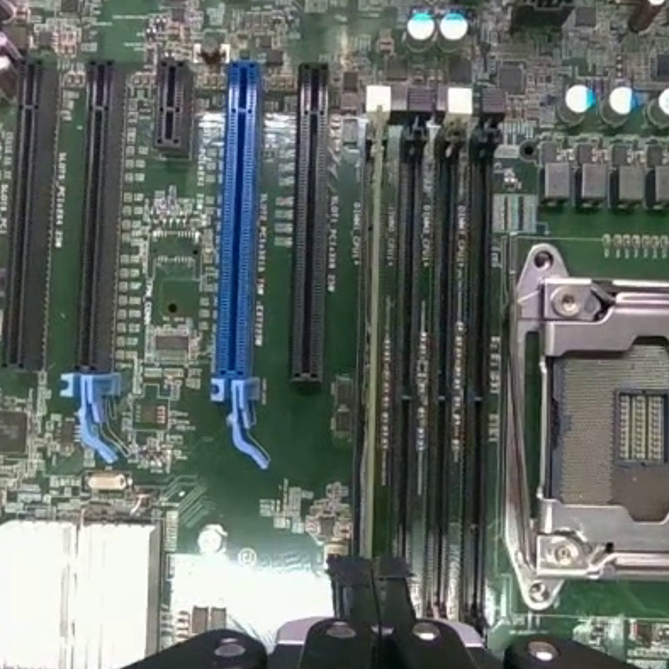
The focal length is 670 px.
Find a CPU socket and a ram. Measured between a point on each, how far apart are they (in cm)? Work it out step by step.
CPU socket: pixel (640, 423), depth ≈ 18.9 cm
Ram: pixel (372, 340), depth ≈ 19.3 cm
Gap in the image plane ≈ 7.9 cm
Depth gap = 19.3 − 18.9 = 0.4 cm
Total distance = √(gap in the image plane² + depth gap²) = √(7.9² + 0.4²) = 7.9 cm
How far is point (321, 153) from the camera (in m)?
0.195
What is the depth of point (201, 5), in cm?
20.1
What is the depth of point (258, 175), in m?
0.197
